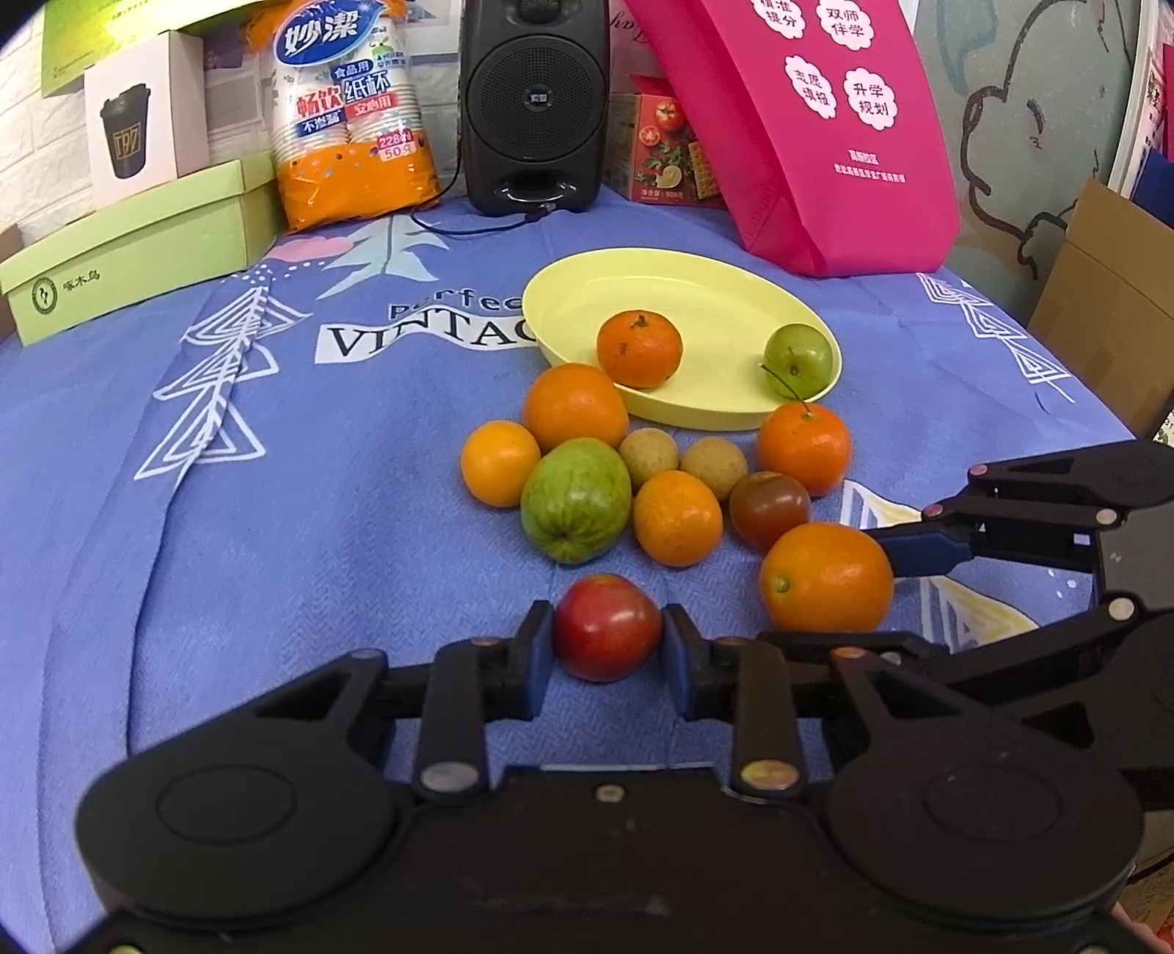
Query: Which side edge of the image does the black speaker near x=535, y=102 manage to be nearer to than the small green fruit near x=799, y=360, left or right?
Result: left
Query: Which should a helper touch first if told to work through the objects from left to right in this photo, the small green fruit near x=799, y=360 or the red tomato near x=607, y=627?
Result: the red tomato
